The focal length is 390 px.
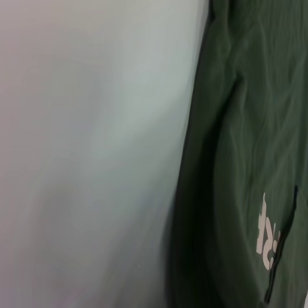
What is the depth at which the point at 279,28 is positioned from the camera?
1.380 ft

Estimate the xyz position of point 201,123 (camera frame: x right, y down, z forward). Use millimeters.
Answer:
(29, -19, 235)

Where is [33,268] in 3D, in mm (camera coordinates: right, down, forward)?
(-40, 38, 133)

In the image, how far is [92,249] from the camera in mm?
158

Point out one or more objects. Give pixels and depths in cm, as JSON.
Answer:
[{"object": "shirt", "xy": [251, 128], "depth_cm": 31.6}]

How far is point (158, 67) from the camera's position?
0.663 ft

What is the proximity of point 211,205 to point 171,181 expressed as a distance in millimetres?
26

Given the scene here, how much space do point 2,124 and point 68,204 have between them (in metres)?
0.040

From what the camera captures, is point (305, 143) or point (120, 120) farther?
point (305, 143)

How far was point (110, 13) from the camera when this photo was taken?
6.59 inches

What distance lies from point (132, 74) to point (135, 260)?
0.087 meters

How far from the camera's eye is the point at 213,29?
25.0cm

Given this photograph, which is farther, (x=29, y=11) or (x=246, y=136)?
(x=246, y=136)

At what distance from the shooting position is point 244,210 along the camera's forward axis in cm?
31.2

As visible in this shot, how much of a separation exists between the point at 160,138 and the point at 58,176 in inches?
2.99

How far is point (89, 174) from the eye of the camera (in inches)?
6.15

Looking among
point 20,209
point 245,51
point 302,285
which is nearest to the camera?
point 20,209

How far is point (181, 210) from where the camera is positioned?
21.9 centimetres
